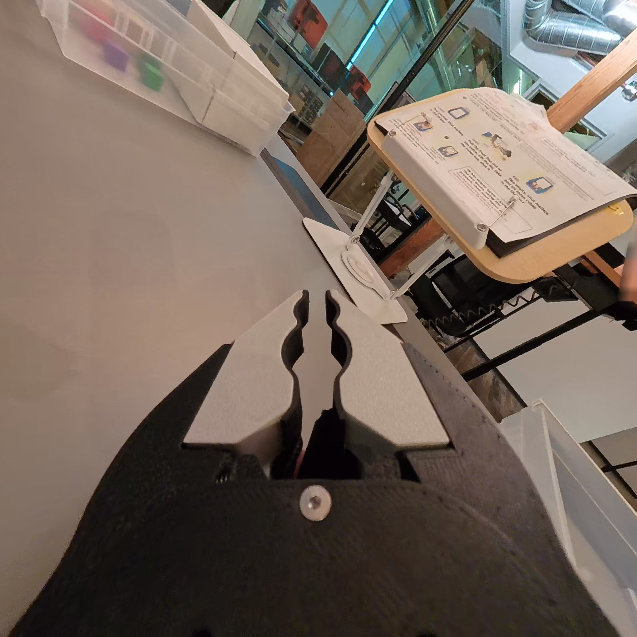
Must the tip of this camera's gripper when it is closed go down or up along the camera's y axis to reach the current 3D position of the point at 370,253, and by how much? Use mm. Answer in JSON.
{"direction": "up", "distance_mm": 480}

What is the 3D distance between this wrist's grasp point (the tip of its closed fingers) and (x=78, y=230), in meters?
0.168

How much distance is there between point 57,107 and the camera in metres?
0.235

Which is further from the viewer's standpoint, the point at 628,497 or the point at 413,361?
the point at 628,497

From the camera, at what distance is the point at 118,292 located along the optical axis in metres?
0.171

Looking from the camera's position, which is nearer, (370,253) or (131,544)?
(131,544)

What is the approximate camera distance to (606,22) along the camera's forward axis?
198.4 cm

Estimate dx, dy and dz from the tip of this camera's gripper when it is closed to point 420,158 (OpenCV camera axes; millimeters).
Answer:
(135, -198, 203)

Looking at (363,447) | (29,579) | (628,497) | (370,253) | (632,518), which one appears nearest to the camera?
(363,447)

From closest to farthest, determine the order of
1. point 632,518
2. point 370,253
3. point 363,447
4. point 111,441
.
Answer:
1. point 363,447
2. point 111,441
3. point 632,518
4. point 370,253

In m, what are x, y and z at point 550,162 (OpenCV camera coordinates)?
(0.328, -0.221, 0.378)

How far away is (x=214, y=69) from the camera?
0.343 m

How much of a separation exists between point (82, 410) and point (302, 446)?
12.5 centimetres

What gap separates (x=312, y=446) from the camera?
18.8 cm

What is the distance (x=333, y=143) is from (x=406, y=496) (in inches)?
147.06

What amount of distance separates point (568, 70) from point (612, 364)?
3298 mm

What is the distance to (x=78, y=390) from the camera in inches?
5.07

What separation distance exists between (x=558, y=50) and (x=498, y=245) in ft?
14.026

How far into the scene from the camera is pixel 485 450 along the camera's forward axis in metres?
0.062

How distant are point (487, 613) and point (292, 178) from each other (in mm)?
630

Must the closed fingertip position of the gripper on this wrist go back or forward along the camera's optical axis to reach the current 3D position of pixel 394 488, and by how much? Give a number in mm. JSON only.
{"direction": "back", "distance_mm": 101}

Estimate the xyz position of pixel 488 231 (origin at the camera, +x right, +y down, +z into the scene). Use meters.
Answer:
(0.208, -0.106, 0.326)

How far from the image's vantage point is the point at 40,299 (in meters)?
0.141

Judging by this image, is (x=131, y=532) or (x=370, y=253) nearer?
(x=131, y=532)

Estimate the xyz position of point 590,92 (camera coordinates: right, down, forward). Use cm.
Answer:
(186.5, -155.2, 183.1)

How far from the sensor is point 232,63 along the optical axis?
34.7 centimetres

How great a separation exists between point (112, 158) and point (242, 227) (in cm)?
12.8
